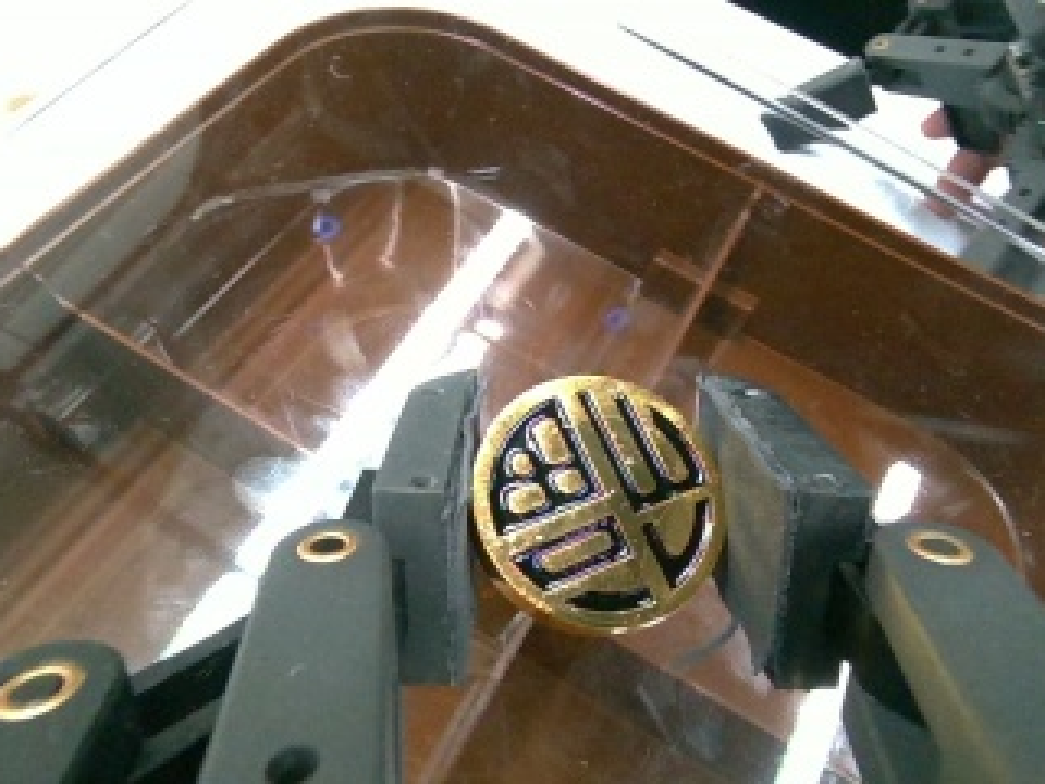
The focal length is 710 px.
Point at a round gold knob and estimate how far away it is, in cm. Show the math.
Location: (595, 501)
Opposite edges: (597, 377), (597, 635)
Size in the image = 635 − 377 = 258 px
True size ≈ 3.3 cm
Distance = focal length × true size ÷ size in the image = 710 × 3.3 ÷ 258 = 9.1 cm
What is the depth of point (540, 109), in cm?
20.5
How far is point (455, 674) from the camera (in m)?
0.080
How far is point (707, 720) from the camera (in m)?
0.171
